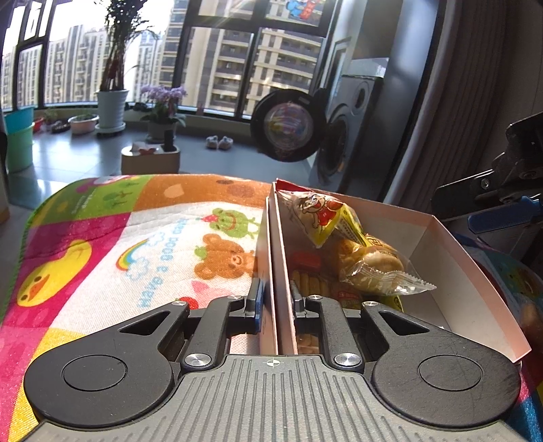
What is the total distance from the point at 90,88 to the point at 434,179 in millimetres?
3231

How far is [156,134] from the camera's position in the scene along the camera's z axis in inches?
76.13

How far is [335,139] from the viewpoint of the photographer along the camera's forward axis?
4.745ft

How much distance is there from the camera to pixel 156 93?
178.8 cm

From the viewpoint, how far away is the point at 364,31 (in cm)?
123.3

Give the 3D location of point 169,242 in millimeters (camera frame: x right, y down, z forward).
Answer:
(-98, 17, 227)

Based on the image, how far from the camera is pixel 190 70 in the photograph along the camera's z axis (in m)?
2.08

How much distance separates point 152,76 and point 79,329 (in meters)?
2.68

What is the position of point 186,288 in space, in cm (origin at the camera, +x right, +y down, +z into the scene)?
(-6.6, 4.8, 18.3)

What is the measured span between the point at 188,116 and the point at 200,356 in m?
2.56

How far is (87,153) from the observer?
5.076 feet

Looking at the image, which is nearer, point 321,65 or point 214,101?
point 321,65

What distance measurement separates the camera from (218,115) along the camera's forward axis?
233.6cm

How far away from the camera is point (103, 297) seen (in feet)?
0.53

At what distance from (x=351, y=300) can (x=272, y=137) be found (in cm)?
160.9

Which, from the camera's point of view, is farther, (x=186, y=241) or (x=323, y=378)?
(x=186, y=241)

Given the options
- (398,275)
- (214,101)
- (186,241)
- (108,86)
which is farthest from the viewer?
(214,101)

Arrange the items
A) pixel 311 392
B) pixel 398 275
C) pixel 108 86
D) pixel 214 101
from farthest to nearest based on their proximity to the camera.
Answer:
pixel 214 101, pixel 108 86, pixel 398 275, pixel 311 392

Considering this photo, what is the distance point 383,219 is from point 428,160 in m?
0.63

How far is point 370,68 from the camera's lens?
1.12 meters

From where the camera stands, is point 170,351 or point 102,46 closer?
point 170,351

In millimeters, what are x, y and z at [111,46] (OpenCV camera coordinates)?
(-1490, -1634, 1544)

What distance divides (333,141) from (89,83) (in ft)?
8.93
